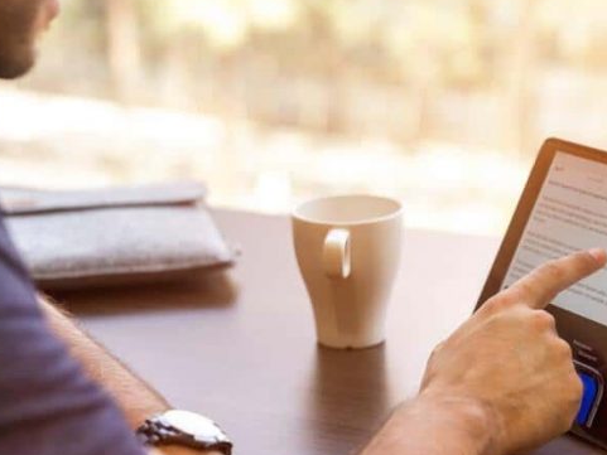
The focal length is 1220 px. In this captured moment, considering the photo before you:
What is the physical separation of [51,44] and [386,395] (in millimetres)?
1959

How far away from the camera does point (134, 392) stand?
0.94 m

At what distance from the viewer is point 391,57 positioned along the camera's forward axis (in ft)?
8.11

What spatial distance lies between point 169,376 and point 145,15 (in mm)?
1707

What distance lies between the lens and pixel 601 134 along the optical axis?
2376 mm

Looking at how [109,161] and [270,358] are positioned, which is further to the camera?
[109,161]

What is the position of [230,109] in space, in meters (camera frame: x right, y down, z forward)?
(-0.16, -0.26, 2.68)

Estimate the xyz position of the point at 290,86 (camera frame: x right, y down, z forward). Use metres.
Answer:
(-0.03, -0.30, 2.61)

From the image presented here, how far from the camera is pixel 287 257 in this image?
1.26m

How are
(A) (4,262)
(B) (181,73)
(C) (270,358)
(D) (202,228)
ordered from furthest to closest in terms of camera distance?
(B) (181,73), (D) (202,228), (C) (270,358), (A) (4,262)

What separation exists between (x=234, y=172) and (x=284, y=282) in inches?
60.8

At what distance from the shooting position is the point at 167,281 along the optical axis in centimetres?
120

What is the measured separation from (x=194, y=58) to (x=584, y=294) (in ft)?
6.03

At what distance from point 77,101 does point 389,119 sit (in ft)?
2.43

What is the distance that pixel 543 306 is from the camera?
92cm

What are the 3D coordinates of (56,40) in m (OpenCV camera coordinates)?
(-0.55, -0.42, 2.73)

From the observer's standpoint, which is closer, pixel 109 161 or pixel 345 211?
pixel 345 211

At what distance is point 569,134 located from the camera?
239 cm

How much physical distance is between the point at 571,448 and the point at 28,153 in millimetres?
2131

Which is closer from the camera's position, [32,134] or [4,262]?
[4,262]

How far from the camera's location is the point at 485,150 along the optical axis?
2.52m

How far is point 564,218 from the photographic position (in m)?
0.94

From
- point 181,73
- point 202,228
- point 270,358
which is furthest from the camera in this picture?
point 181,73
